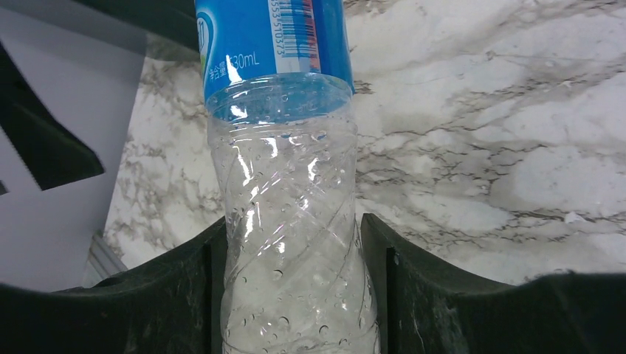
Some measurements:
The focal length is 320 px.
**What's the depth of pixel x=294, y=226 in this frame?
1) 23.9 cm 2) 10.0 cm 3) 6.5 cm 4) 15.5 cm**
2

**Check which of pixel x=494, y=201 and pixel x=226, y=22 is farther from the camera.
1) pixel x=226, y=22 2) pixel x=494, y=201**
2

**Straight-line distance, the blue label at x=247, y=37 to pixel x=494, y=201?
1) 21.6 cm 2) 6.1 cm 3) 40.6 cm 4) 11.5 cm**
1

